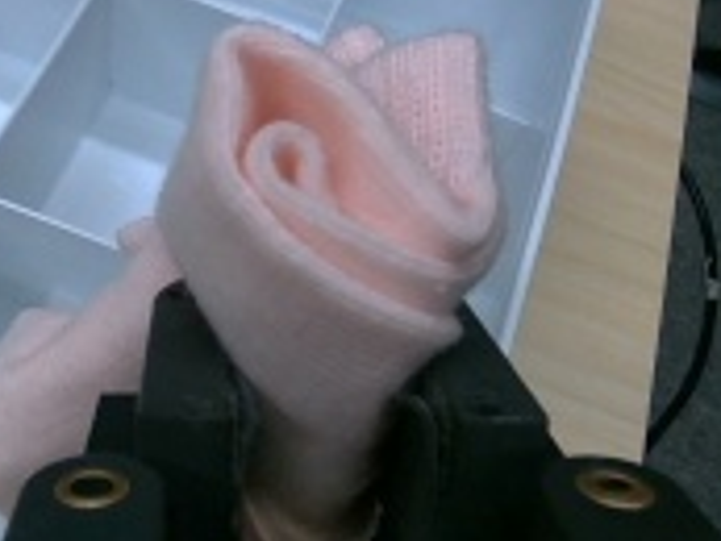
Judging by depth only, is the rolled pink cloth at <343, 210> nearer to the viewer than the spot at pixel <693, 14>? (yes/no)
yes
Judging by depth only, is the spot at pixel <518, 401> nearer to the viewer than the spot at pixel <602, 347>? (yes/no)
yes
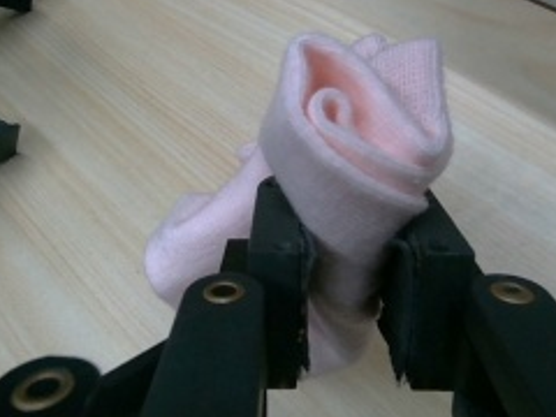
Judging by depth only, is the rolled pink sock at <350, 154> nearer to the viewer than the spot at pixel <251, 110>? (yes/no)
yes
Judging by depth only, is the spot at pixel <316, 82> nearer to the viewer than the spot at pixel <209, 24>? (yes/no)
yes
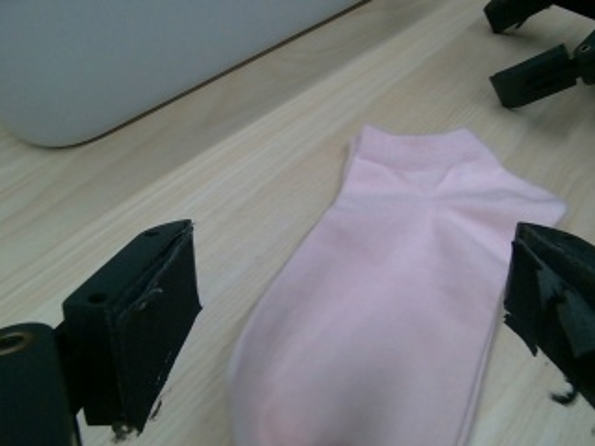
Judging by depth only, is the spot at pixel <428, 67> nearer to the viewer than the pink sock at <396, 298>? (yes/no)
no
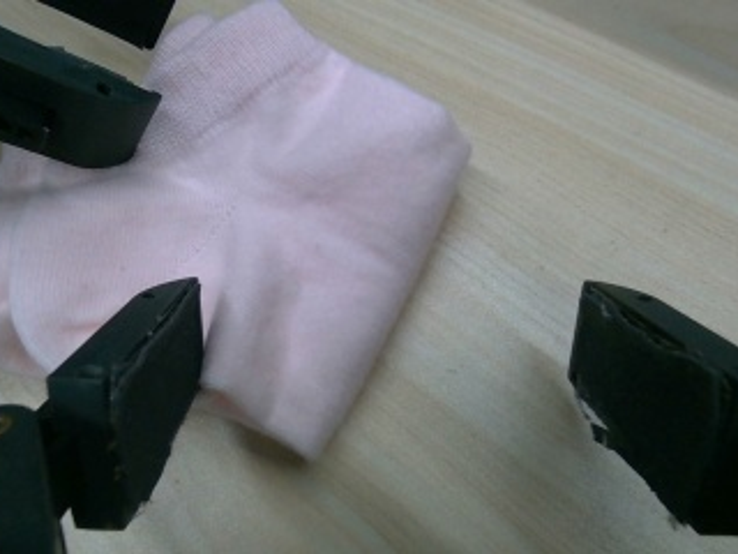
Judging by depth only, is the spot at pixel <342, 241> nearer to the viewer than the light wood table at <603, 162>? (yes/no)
yes
